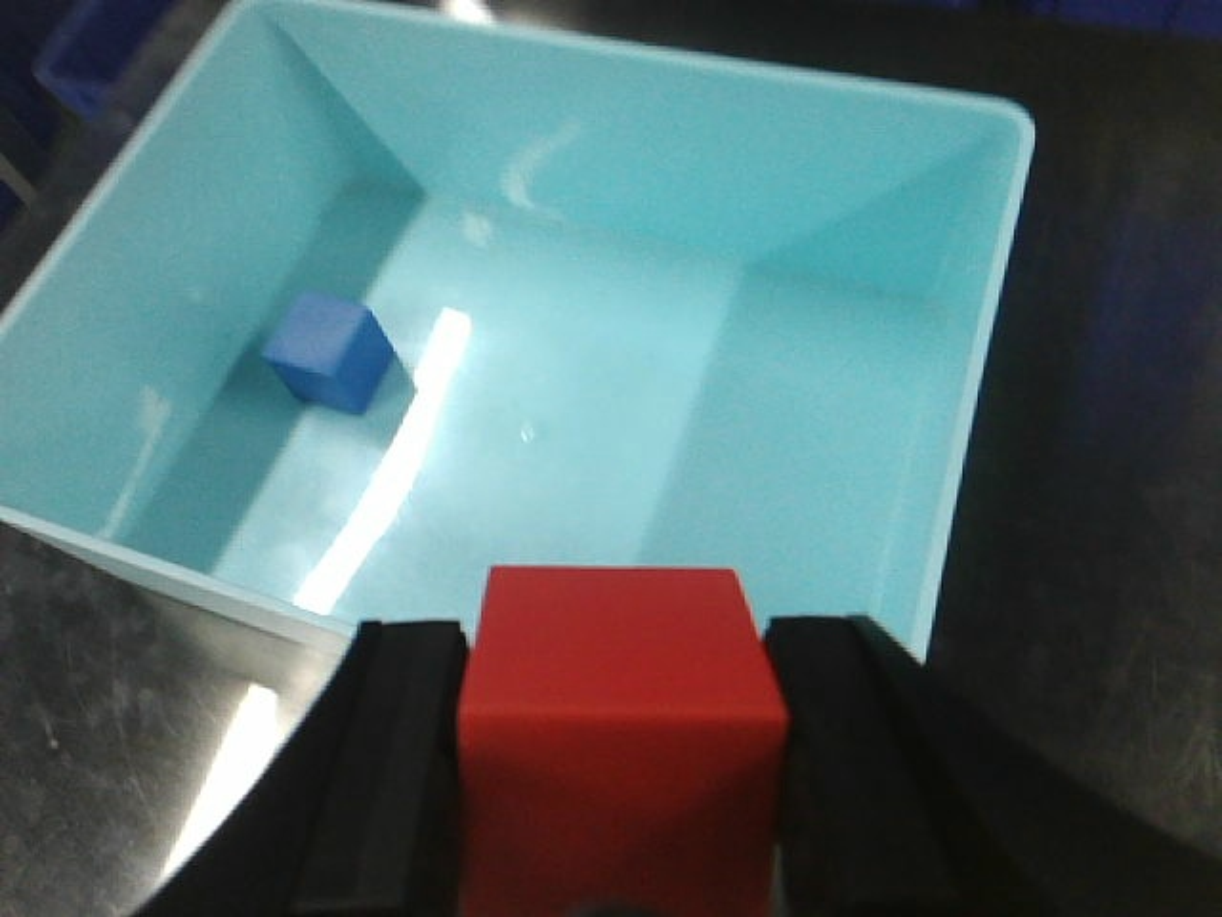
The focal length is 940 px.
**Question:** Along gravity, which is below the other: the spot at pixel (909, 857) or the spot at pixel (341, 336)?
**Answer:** the spot at pixel (341, 336)

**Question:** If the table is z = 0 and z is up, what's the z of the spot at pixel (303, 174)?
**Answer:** 3 cm

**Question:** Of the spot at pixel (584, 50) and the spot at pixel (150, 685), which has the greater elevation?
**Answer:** the spot at pixel (584, 50)

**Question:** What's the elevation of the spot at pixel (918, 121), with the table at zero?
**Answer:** 10 cm

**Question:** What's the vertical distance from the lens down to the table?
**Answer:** 35 cm

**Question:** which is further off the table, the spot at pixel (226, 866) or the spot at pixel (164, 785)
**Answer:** the spot at pixel (226, 866)

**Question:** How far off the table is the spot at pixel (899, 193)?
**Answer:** 6 cm

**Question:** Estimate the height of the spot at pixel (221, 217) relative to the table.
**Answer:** 6 cm

